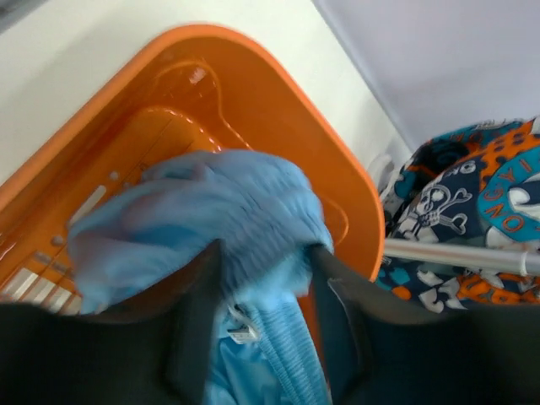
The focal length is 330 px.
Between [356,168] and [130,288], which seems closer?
[130,288]

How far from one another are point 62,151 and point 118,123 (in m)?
0.14

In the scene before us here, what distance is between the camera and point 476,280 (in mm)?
381

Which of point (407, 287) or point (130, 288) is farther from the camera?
point (407, 287)

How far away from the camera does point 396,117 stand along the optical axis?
0.64 m

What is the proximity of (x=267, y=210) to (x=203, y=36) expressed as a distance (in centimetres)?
13.9

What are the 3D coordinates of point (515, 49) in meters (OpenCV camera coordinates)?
(0.335, -0.215, 0.447)

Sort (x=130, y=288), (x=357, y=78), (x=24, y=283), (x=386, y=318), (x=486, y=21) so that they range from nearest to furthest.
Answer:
(x=386, y=318)
(x=130, y=288)
(x=24, y=283)
(x=486, y=21)
(x=357, y=78)

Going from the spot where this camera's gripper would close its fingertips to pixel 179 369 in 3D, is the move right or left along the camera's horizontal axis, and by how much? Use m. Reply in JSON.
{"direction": "left", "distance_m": 0.020}

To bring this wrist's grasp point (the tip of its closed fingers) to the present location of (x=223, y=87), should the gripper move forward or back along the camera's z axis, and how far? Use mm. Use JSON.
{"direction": "forward", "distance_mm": 150}

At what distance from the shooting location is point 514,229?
348 millimetres

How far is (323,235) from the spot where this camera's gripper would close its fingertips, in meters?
0.03

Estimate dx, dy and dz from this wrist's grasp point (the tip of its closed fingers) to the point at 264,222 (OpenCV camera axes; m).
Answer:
(-0.001, -0.012, 0.001)

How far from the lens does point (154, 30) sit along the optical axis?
0.37 metres

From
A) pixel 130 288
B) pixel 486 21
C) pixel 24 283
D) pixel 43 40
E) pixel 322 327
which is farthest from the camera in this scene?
pixel 486 21

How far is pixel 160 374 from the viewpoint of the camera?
0.07 metres

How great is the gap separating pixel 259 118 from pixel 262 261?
0.21m

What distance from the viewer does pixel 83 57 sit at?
1.065 feet

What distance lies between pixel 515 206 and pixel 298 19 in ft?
1.28

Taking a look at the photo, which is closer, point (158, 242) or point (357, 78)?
point (158, 242)

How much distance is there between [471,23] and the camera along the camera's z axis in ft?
1.47

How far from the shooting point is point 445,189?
41.9cm

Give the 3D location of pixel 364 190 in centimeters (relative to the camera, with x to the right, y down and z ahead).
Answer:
(9.2, -1.5, 32.6)

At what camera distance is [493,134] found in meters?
0.42

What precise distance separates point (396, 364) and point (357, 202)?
292 mm

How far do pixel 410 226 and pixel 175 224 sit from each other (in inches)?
14.23

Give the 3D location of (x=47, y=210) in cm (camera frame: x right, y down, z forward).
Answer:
(-19.7, 0.4, 28.7)
